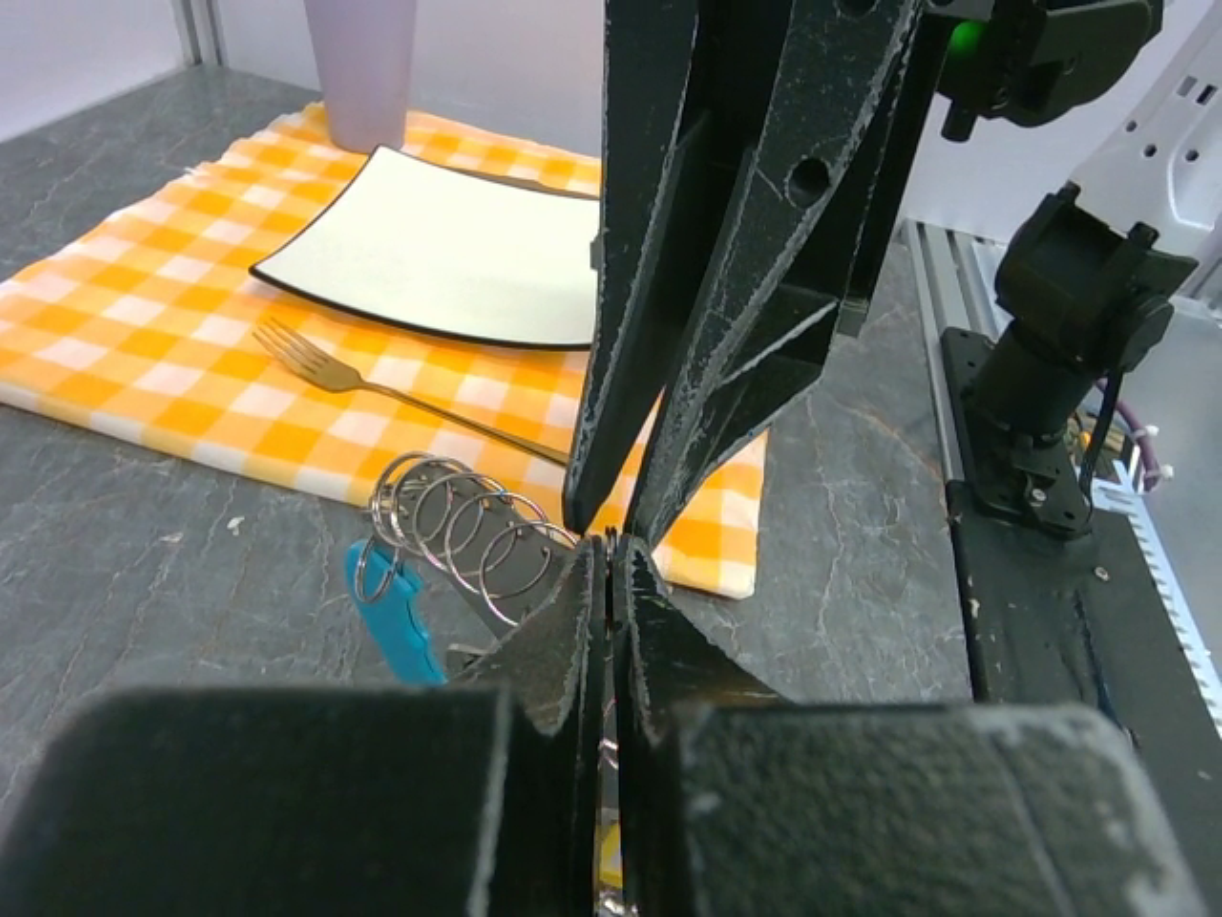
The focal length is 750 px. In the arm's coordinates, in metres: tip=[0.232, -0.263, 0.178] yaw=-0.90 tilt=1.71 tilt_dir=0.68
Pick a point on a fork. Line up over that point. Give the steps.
Fork: at (281, 342)
Spot straight below the gripper: (556, 863)
Gap right in the image ≈ -0.171 m
Gap up in the image ≈ 0.256 m
Image right, in the arm's axes = (cos(yaw), sin(yaw)) = (cos(-0.90), sin(-0.90)) = (0.622, -0.783)
Image up, in the arm's axes = (-sin(yaw), cos(yaw)) = (0.783, 0.622)
Move = gap right × image right + gap up × image up = -0.171 × (0.622, -0.783) + 0.256 × (0.783, 0.622) = (0.094, 0.293) m
Goal = tip + move = (0.232, -0.263) + (0.094, 0.293) = (0.326, 0.030) m
Distance to move = √(0.094² + 0.293²) = 0.308 m
Lined up before moving (within 0.02 m)? 0.308 ≥ 0.02, so no
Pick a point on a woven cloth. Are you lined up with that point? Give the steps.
Woven cloth: at (128, 344)
Spot straight below the gripper: (556, 863)
Gap right in the image ≈ -0.249 m
Gap up in the image ≈ 0.245 m
Image right, in the arm's axes = (cos(yaw), sin(yaw)) = (cos(-0.90), sin(-0.90)) = (0.622, -0.783)
Image up, in the arm's axes = (-sin(yaw), cos(yaw)) = (0.783, 0.622)
Move = gap right × image right + gap up × image up = -0.249 × (0.622, -0.783) + 0.245 × (0.783, 0.622) = (0.037, 0.347) m
Goal = tip + move = (0.232, -0.263) + (0.037, 0.347) = (0.269, 0.084) m
Distance to move = √(0.037² + 0.347²) = 0.349 m
Lined up (within 0.02 m)? 0.349 ≥ 0.02, so no
